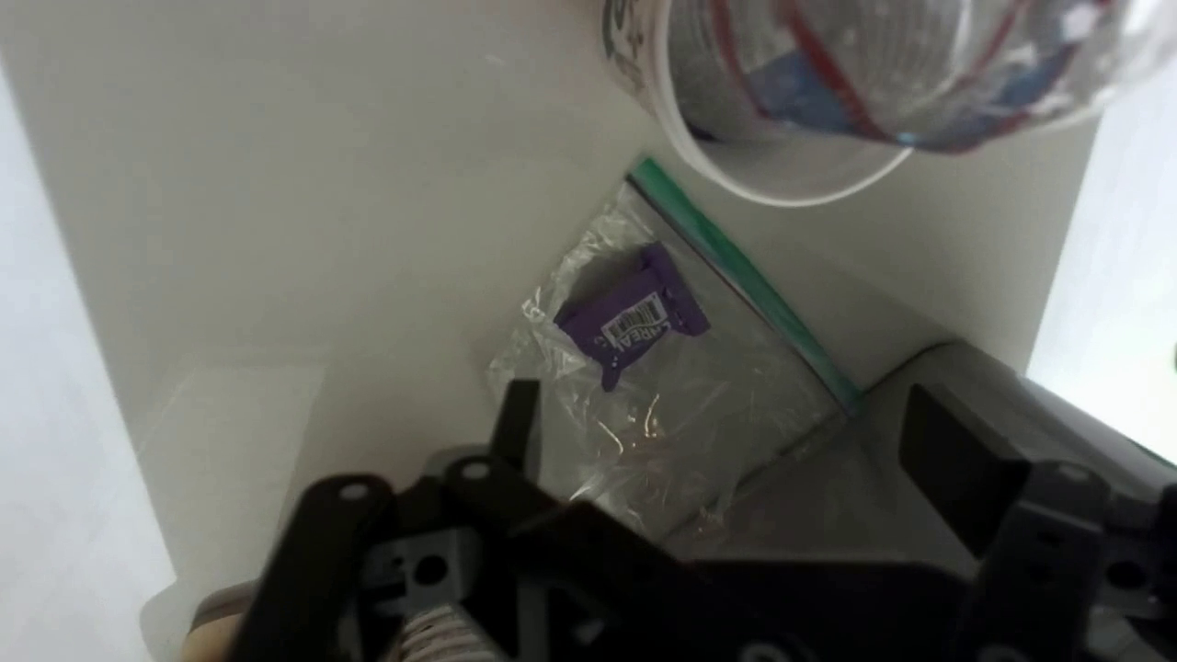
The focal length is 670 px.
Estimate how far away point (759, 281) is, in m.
0.330
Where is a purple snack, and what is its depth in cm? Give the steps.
Position in the image: (614, 327)
Opposite edges: (579, 348), (684, 283)
Apparent size = √((684 − 579)² + (348 − 283)²) = 123 px
Real size ≈ 5.9 cm
Depth = focal length × real size / apparent size = 670 × 5.9 / 123 = 32.1 cm
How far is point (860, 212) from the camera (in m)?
0.337
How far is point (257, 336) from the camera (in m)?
0.294
